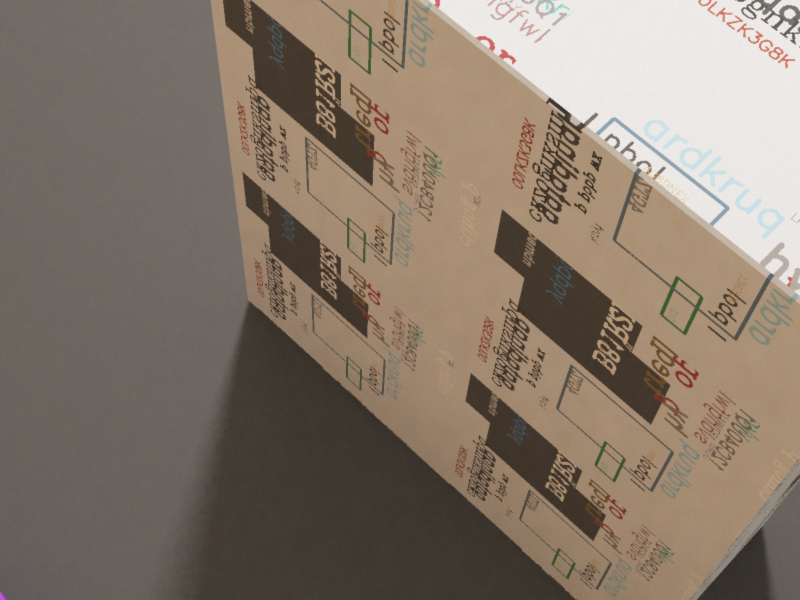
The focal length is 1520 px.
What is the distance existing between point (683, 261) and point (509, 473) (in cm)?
15.4

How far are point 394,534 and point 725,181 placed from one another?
21.9 centimetres

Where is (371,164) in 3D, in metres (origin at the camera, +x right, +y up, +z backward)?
(-0.006, 0.030, -0.341)

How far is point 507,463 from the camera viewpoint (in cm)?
40.8

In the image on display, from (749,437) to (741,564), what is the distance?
6.57 inches

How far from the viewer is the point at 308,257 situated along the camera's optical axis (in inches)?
16.30

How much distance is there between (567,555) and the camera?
42.3 centimetres

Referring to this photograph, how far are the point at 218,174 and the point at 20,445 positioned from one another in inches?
4.36

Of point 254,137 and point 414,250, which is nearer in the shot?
point 414,250

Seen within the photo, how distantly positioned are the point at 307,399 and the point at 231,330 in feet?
0.111

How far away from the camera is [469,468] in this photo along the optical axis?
0.435 meters

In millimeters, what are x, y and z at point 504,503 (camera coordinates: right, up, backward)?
(30, -58, -433)

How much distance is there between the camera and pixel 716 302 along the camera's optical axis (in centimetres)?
27.1

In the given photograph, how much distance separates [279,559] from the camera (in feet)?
1.467

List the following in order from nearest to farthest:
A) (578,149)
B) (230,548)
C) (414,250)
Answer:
(578,149)
(414,250)
(230,548)

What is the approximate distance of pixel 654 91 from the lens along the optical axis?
0.268m

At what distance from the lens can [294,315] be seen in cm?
45.9

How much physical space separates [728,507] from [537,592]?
131mm

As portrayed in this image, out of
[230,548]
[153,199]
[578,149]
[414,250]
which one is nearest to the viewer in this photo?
[578,149]

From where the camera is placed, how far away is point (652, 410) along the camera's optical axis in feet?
1.050

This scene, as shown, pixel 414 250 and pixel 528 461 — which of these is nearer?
pixel 414 250

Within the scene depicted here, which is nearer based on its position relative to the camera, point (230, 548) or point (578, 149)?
point (578, 149)

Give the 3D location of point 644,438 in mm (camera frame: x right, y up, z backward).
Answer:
(53, -30, -332)
